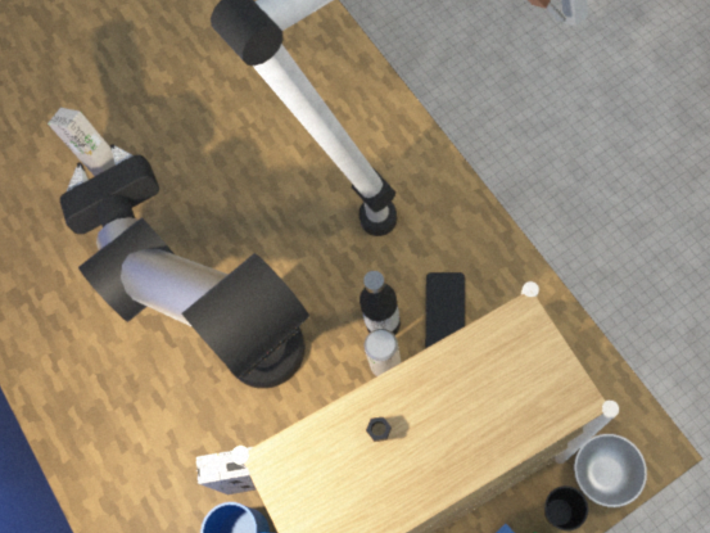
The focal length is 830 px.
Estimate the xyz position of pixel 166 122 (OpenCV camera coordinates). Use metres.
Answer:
(-0.366, -0.280, 1.640)

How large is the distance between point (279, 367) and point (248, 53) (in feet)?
2.207

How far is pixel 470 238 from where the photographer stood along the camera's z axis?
1495 millimetres

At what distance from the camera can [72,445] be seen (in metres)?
1.433

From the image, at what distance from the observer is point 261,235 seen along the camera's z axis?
1.536m

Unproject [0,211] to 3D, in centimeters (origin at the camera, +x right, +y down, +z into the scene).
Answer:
(-66.3, -10.4, 160.4)

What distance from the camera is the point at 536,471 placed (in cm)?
133.2

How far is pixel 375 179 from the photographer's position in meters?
1.338

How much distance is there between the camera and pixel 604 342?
4.608 ft

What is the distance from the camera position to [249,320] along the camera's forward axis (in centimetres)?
98.1

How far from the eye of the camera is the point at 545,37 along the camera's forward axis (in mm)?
2540
